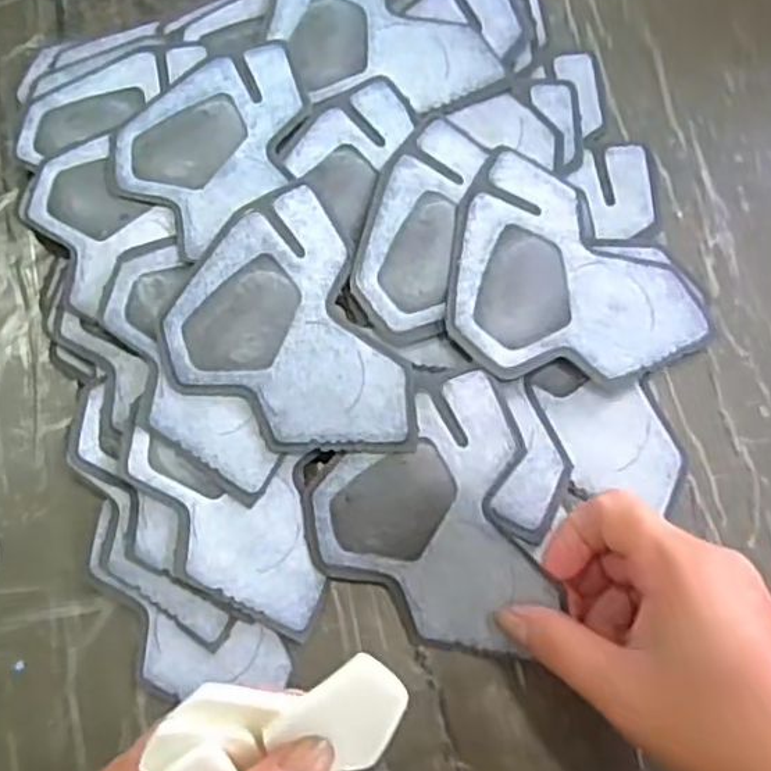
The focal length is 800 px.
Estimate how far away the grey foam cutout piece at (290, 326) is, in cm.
35.7
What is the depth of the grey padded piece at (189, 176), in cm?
38.5
